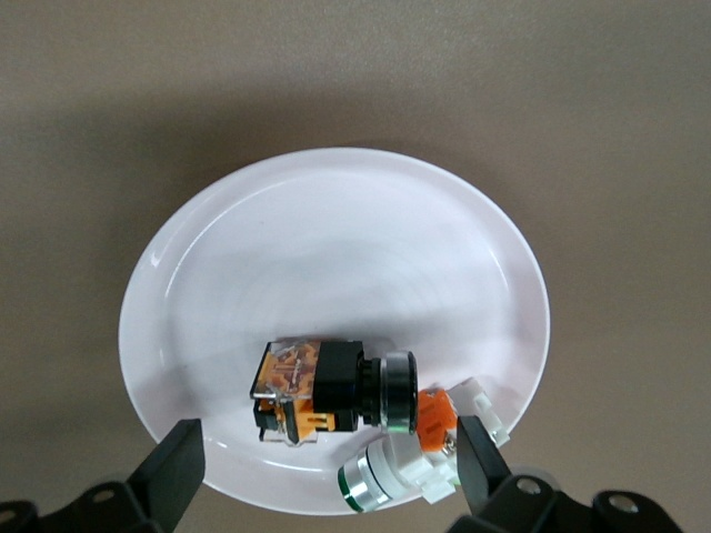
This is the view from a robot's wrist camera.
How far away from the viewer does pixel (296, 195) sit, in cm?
17.2 centimetres
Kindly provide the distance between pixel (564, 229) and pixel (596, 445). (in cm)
13.9 centimetres
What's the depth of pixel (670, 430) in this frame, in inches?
9.7 inches
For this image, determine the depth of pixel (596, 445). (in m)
0.246 metres
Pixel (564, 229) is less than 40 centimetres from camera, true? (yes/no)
yes
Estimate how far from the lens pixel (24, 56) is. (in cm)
14.9 centimetres
